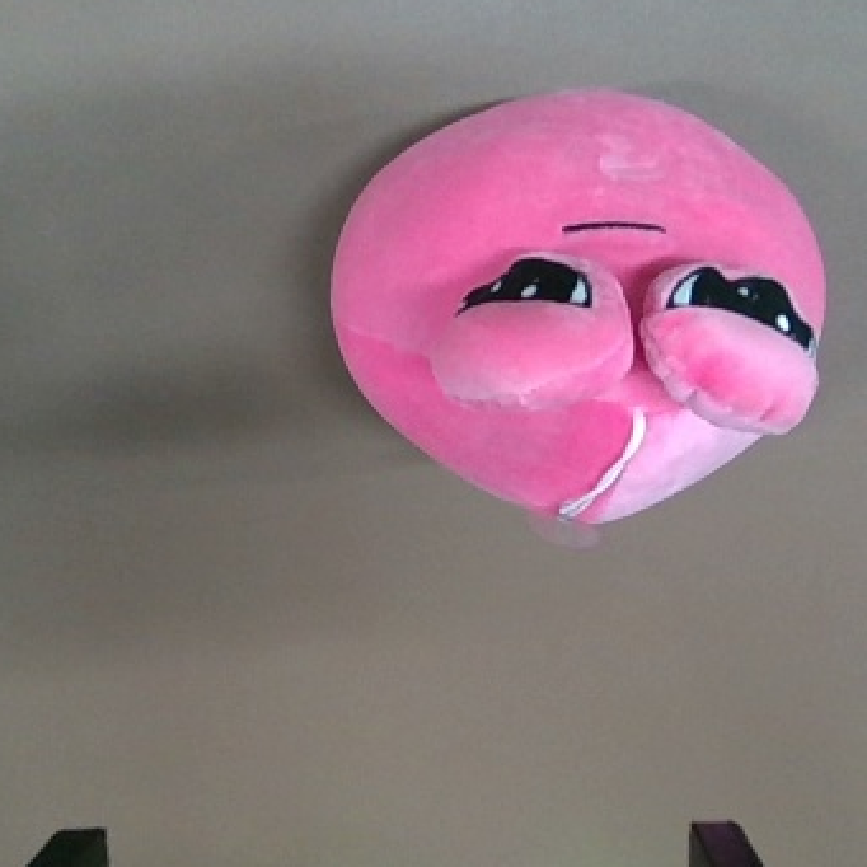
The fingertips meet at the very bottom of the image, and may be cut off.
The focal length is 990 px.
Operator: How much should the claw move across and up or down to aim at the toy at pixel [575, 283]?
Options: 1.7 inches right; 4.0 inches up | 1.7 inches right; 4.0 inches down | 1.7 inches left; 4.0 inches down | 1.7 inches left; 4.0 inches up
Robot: 1.7 inches right; 4.0 inches up
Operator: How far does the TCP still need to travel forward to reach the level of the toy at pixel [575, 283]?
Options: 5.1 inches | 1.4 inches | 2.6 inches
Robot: 5.1 inches
